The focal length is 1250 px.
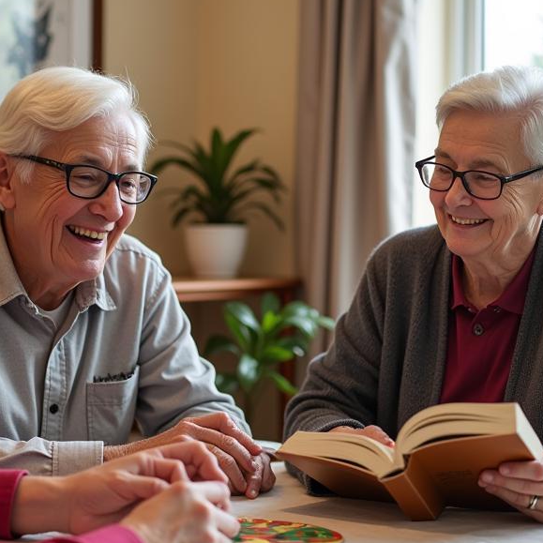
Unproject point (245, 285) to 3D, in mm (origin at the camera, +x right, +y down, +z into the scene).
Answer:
(-92, 49, 4379)

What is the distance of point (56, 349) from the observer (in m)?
1.99

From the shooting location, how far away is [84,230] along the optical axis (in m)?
1.99

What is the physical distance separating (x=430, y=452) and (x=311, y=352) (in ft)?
9.55

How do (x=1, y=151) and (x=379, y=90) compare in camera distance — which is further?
(x=379, y=90)

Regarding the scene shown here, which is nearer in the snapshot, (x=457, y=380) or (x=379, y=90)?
(x=457, y=380)

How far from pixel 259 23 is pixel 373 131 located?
0.72 m

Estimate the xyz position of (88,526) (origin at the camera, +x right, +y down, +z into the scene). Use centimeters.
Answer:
(-21, 29, 141)

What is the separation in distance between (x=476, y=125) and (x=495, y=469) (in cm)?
69

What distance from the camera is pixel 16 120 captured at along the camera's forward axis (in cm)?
199

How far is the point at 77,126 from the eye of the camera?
1.99 metres

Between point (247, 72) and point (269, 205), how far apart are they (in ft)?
1.74

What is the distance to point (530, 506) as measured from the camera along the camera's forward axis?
1641 mm

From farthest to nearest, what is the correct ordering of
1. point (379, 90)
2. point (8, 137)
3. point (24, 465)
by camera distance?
point (379, 90) → point (8, 137) → point (24, 465)

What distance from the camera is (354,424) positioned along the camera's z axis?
196 centimetres

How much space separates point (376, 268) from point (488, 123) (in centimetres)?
32

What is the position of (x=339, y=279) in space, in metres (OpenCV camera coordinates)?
(0.24, 0.03, 4.38)

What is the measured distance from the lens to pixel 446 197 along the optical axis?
209cm

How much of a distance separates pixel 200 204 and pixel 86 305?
260cm

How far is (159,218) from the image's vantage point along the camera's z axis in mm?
4771

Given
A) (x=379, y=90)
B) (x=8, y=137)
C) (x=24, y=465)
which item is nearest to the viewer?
(x=24, y=465)

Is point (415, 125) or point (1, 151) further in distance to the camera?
point (415, 125)

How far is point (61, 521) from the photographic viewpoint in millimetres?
1436
